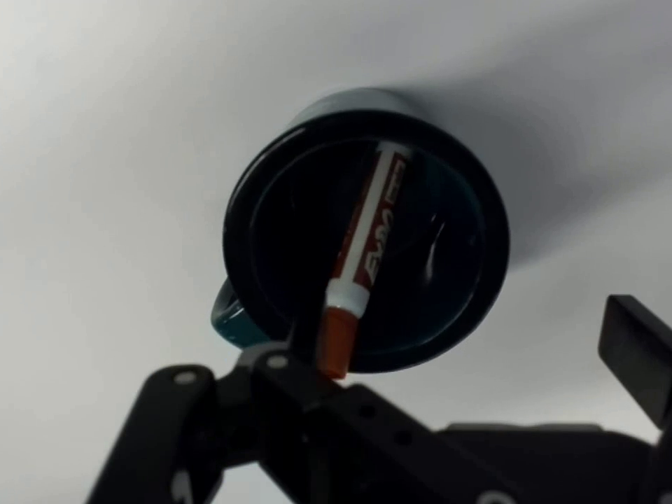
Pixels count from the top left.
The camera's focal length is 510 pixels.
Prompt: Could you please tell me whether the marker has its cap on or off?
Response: The marker has its cap on.

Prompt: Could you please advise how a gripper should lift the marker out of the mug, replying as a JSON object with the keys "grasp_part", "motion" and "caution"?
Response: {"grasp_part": "the end that sticks out past the rim", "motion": "grip gently and draw it out along its own length", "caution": "avoid pushing against the rim, which could tip or shift the mug"}

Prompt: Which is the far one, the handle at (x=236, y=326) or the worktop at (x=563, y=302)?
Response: The worktop

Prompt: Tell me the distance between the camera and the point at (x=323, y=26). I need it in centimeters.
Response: 23.7 cm

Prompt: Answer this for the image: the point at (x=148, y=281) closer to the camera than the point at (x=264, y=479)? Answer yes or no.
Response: Yes

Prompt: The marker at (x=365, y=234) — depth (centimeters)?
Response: 20.9 cm

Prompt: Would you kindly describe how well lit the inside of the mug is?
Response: The inside of the mug is dark and shadowy, with only a few faint reflections on its wall.

